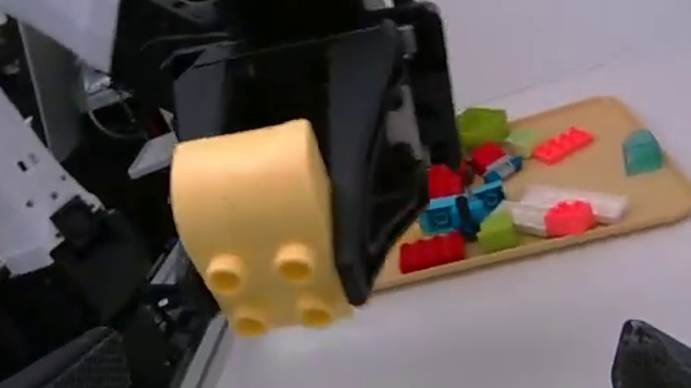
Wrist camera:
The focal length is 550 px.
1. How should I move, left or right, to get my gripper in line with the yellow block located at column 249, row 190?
Left
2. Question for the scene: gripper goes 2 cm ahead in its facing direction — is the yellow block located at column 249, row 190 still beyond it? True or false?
True
